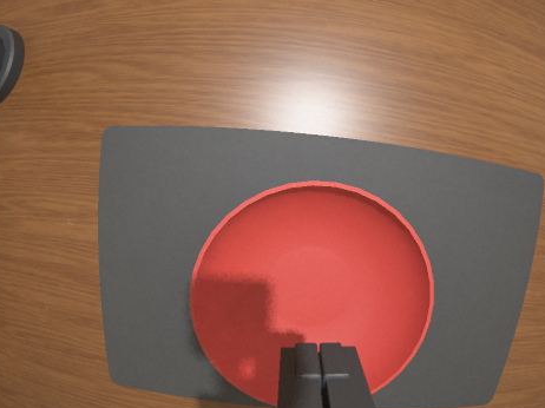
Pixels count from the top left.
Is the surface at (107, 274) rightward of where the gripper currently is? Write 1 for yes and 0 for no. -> 0
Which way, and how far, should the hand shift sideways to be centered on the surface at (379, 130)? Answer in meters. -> right: 0.062 metres
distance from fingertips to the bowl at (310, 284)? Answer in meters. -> 0.161 metres
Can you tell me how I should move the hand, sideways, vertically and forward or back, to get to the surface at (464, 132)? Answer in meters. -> right: 0.142 metres / up: 0.113 metres / forward: 0.170 metres
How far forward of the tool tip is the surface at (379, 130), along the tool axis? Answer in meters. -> 0.169 metres
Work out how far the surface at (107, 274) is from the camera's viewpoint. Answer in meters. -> 0.295 metres
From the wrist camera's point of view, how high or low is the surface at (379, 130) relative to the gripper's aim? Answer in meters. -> up: 0.109 metres
